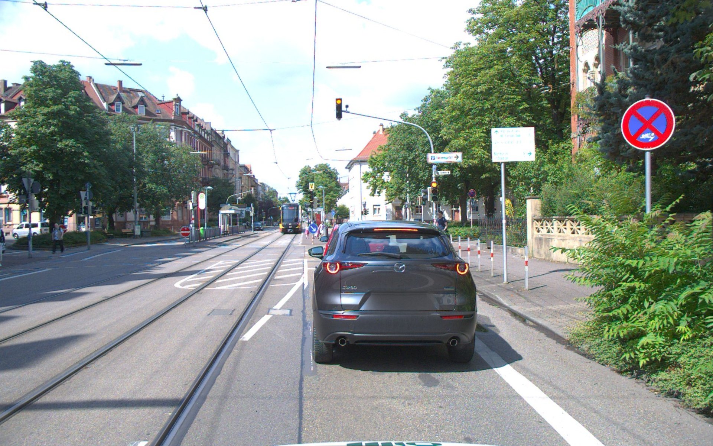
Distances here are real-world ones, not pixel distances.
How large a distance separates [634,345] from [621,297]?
3.65 feet

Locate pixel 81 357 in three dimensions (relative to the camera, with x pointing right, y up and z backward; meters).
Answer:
(-3.22, -1.51, -6.88)

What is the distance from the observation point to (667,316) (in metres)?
5.85

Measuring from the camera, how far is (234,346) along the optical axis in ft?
24.1

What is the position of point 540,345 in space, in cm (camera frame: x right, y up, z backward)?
(229, -154, -773)

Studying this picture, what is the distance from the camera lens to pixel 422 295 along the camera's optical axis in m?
6.10

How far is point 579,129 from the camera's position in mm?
25859

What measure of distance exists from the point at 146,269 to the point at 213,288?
7.96m

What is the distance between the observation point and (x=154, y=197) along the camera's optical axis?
64.7 meters

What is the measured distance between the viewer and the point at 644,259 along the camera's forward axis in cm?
645

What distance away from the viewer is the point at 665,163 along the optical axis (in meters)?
13.5

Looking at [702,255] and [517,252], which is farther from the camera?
[517,252]

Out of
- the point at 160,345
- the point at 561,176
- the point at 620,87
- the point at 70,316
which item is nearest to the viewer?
the point at 160,345

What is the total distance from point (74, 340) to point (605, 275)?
6.78 metres

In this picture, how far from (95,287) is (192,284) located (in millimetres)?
2312

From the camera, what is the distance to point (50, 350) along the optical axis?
7.34m

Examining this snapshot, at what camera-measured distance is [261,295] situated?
12.3 meters

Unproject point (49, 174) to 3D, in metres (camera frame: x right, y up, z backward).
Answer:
(-22.85, 3.16, -43.79)

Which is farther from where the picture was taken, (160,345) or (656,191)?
(656,191)

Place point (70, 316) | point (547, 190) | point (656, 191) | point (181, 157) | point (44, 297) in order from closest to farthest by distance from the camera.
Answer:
point (70, 316)
point (44, 297)
point (656, 191)
point (547, 190)
point (181, 157)

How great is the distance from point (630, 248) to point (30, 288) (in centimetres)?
1506

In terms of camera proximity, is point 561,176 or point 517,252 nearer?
point 561,176

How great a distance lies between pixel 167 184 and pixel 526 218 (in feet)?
181
